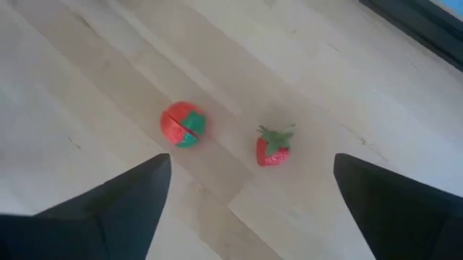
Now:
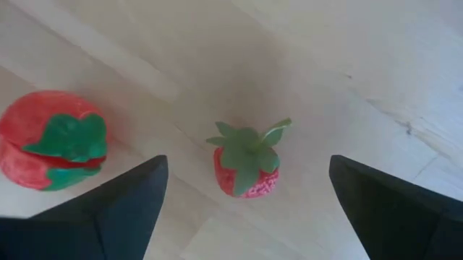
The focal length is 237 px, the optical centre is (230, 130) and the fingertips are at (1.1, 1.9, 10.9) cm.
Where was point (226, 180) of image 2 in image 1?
[261, 151]
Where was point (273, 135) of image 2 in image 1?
[287, 132]
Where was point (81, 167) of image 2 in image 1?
[195, 137]
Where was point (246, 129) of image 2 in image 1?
[274, 131]
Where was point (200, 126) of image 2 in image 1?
[248, 128]
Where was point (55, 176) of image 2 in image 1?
[186, 138]
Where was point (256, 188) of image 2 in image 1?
[276, 157]
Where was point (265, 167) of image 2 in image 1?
[282, 145]
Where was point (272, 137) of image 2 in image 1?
[286, 133]
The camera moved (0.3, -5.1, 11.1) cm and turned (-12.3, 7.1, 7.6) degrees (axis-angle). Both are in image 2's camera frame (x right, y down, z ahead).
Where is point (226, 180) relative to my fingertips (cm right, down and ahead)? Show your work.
In image 1: (261, 151)
Lens distortion: small
Corrected for the turn = (261, 151) rotated by (12.3, -7.1, -7.6) degrees = (231, 98)
Disparity in y = 98 - 180 = -82 px
Pixels from centre = 98 - 130 = -32 px
Depth = (focal length * move down - pixels from centre * move ahead) / disparity = (237 * (-5.1) - (-32) * 11.1) / (-82) = (-1208.7 - (-355.2)) / (-82) = -853.5 / (-82) = 10.4 cm
Right of the camera = (x - centre x) * depth / focal length = (226 - 230) * 10.4 / 237 = -0.2 cm
Down from the camera = (y - centre y) * depth / focal length = (180 - 130) * 10.4 / 237 = 2.2 cm
Offset = (right, down, depth) - fingertips = (-0.2, 2.2, 10.4) - (1.1, 1.9, 10.9) = (-1.3, 0.3, -0.5) cm
Between the fingers? yes
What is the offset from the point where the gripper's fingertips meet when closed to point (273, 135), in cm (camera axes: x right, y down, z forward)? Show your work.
In image 1: (287, 132)
Lens distortion: small
Corrected for the turn = (287, 132) rotated by (12.3, -7.1, -7.6) degrees = (254, 75)
Disparity in y = 75 - 135 = -60 px
Pixels from centre = 75 - 130 = -55 px
Depth = (focal length * move down - pixels from centre * move ahead) / disparity = (237 * (-5.1) - (-55) * 11.1) / (-60) = (-1208.7 - (-610.5)) / (-60) = -598.2 / (-60) = 10.0 cm
Right of the camera = (x - centre x) * depth / focal length = (273 - 230) * 10.0 / 237 = 1.8 cm
Down from the camera = (y - centre y) * depth / focal length = (135 - 130) * 10.0 / 237 = 0.2 cm
Offset = (right, down, depth) - fingertips = (1.8, 0.2, 10.0) - (1.1, 1.9, 10.9) = (0.7, -1.7, -0.9) cm
Between the fingers? no
